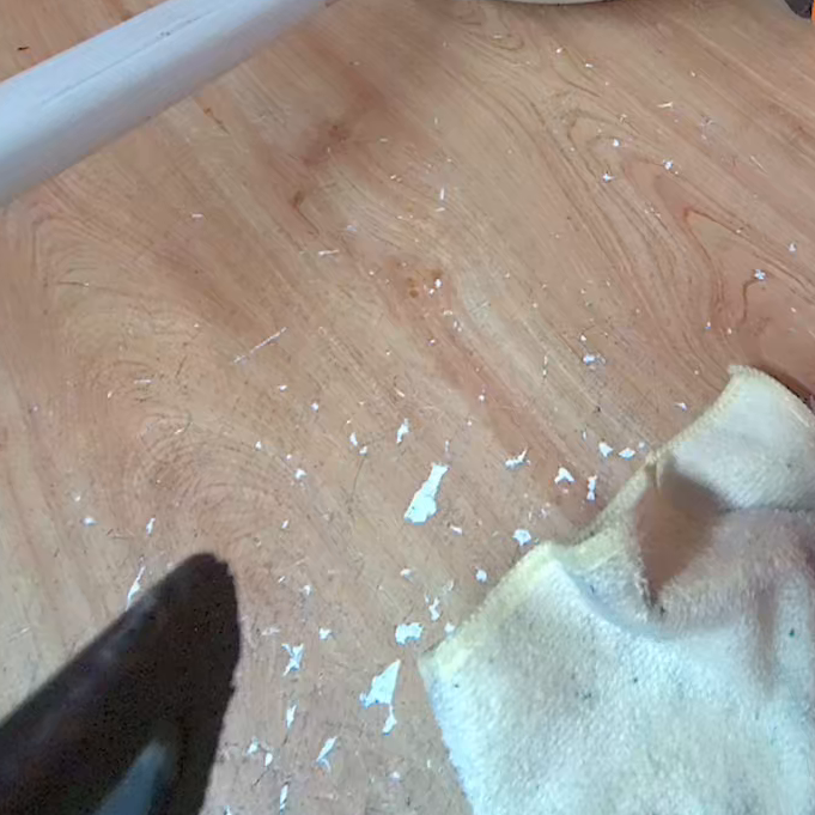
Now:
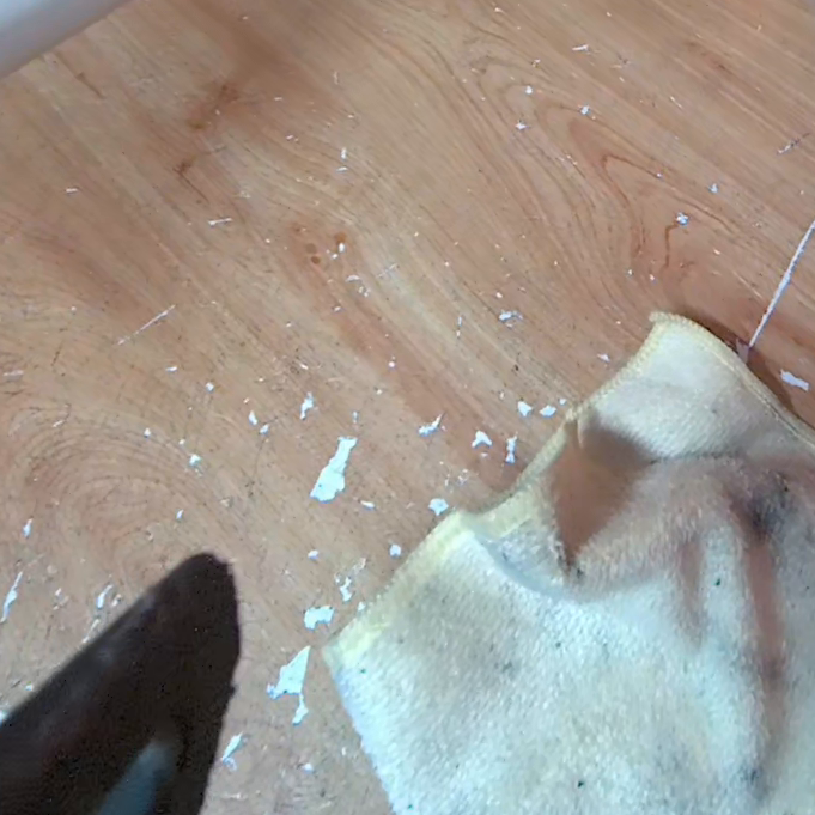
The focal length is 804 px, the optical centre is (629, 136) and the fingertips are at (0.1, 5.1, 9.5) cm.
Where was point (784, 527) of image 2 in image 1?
out of view
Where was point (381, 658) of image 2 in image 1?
[473, 675]
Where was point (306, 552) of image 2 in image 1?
[399, 570]
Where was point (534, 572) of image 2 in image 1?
[619, 606]
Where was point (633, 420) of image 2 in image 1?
[710, 468]
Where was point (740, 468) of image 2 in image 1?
[814, 523]
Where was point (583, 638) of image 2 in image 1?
[659, 675]
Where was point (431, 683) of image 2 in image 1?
[517, 705]
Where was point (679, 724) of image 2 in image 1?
[750, 769]
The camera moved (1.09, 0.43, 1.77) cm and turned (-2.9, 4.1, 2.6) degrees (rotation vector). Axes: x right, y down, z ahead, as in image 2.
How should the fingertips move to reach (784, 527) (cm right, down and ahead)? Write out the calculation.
Same point in image 1: out of view, so can't triangulate
Estimated depth ≈ 23.3 cm
Right of the camera ≈ 4.5 cm
Down from the camera ≈ 10.6 cm
Offset = (right, down, depth) − fingertips = (4.5, 10.6, 23.3) − (0.1, 5.1, 9.5) = (4.4, 5.5, 13.8) cm
Would the fingertips close on that exact spot? no
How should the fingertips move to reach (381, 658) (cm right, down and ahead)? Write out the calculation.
Same point in image 1: (473, 675)
Lens distortion: small
Corrected for the turn = (473, 675) rotated by (2.9, -4.1, -2.6) degrees = (442, 633)
Shift in x = 442 − 381 = 61 px
Pixels from centre = 442 − 629 = -187 px
Depth = (focal length × move right − pixels from centre × move ahead) ÷ shift = (804 × 1.09 − (-187) × 1.77) ÷ 61 = (876.36 − (-330.99)) ÷ 61 = 1207.35 ÷ 61 = 19.8 cm
Right of the camera ≈ -6.1 cm
Down from the camera ≈ 12.0 cm
Offset = (right, down, depth) − fingertips = (-6.1, 12.0, 19.8) − (0.1, 5.1, 9.5) = (-6.2, 6.9, 10.3) cm
Would the fingertips close on that exact spot? no
